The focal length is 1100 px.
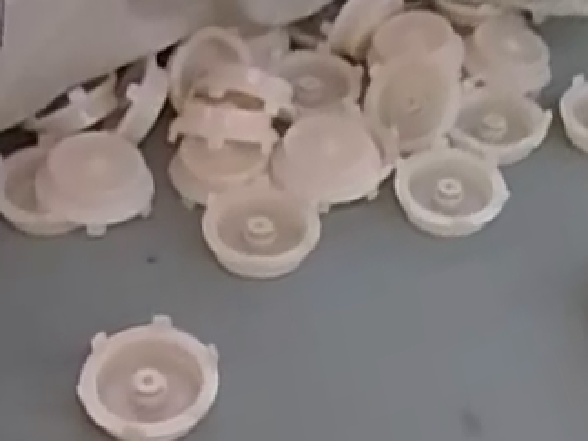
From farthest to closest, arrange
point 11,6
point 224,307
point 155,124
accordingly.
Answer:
point 155,124, point 224,307, point 11,6

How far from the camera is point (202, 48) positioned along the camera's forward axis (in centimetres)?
57.3

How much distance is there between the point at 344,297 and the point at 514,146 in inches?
5.67

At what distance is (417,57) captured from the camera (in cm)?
59.3

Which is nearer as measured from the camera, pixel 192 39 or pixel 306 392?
pixel 306 392

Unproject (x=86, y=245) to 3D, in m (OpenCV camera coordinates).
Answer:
(-0.097, 0.011, 0.523)

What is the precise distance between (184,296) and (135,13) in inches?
5.18

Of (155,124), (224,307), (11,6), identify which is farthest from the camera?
(155,124)

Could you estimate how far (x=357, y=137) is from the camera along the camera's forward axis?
0.544 m

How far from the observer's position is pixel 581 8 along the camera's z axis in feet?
1.985

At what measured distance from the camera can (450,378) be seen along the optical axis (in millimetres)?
478

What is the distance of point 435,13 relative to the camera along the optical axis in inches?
24.32

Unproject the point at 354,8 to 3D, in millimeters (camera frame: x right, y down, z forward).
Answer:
(34, -119, 612)

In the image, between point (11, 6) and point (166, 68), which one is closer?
point (11, 6)

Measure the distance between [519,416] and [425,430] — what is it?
0.137 ft

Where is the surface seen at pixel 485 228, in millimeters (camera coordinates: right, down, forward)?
(93, 4, 536)

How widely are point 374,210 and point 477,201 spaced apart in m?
0.052

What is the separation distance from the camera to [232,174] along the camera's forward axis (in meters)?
0.534

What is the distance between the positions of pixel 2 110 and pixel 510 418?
0.833ft

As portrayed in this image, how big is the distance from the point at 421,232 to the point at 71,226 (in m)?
0.165

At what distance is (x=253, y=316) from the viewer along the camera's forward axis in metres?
0.499

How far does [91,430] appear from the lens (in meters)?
0.451
